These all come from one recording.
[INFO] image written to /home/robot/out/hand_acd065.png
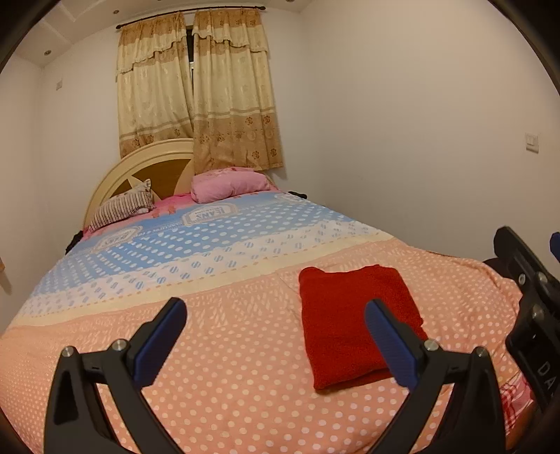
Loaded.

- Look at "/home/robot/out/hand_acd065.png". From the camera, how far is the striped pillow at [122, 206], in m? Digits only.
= 1.34
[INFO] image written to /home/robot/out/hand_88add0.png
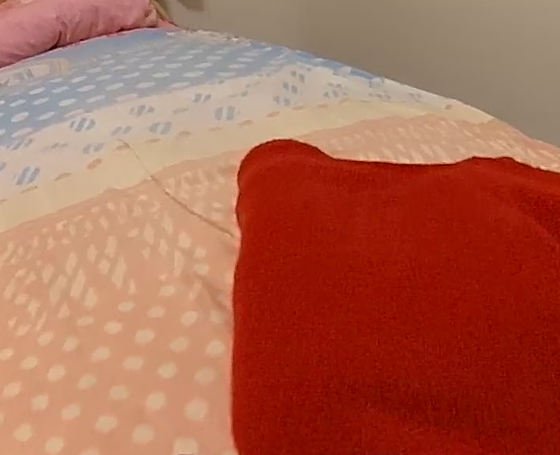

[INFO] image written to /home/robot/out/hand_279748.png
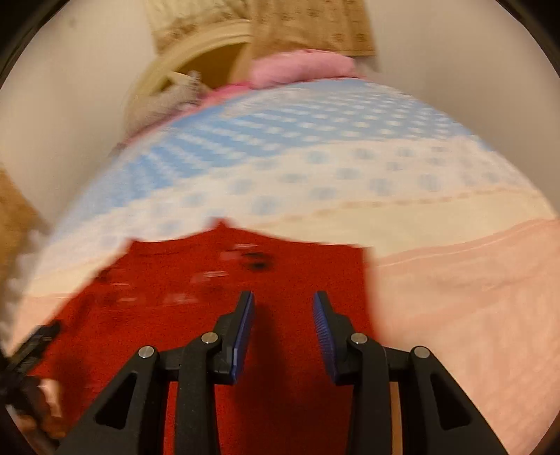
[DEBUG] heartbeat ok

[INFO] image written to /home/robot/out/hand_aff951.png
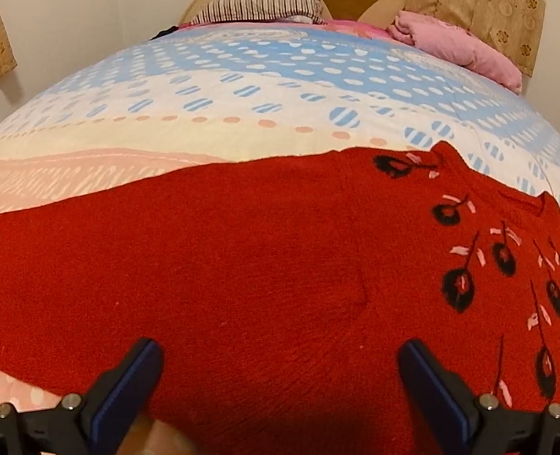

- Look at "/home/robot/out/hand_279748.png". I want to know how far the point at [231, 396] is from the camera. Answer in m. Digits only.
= 0.11
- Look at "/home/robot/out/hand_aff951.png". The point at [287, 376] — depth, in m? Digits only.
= 0.09
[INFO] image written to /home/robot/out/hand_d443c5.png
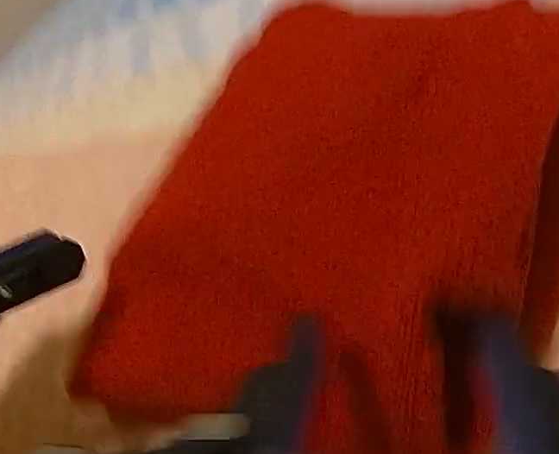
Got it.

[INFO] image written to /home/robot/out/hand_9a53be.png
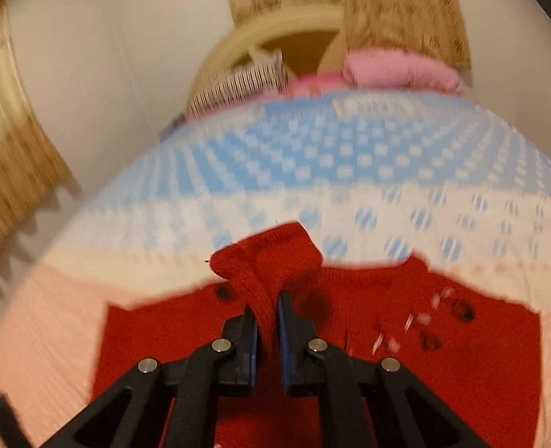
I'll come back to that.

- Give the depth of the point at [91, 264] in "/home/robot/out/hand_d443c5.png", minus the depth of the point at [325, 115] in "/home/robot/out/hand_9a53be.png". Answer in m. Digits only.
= -0.32
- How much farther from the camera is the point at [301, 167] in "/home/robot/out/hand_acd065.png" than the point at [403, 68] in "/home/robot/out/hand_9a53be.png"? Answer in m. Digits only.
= 1.35
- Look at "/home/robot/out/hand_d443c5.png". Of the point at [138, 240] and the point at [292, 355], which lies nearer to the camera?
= point at [292, 355]
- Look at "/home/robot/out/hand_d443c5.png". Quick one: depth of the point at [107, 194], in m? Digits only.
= 0.36
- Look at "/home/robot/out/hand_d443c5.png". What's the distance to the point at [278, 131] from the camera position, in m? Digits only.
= 0.23
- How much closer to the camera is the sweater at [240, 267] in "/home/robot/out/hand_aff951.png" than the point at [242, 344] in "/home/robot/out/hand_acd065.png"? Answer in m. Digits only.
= 0.20
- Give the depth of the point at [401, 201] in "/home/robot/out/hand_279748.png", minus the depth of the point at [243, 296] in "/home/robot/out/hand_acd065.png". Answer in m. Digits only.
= -0.25
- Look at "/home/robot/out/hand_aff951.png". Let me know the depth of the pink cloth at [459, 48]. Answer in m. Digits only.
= 0.75
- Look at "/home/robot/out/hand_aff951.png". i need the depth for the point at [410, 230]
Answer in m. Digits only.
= 0.15
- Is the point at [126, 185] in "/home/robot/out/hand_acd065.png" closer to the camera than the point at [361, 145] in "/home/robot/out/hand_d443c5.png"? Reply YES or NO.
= NO
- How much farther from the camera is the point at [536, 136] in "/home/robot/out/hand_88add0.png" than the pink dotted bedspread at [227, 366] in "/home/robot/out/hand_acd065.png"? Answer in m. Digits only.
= 0.95
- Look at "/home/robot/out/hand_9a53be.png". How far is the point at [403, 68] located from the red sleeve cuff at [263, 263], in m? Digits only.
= 1.07
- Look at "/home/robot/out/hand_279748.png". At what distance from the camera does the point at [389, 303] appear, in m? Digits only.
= 0.14
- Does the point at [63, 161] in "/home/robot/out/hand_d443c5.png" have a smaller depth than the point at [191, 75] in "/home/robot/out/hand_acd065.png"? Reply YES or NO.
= YES
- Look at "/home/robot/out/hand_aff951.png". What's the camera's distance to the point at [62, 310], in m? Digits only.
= 0.10
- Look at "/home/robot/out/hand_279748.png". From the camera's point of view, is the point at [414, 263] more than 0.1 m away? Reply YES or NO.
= YES
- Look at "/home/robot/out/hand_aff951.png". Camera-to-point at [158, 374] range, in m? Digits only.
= 0.09
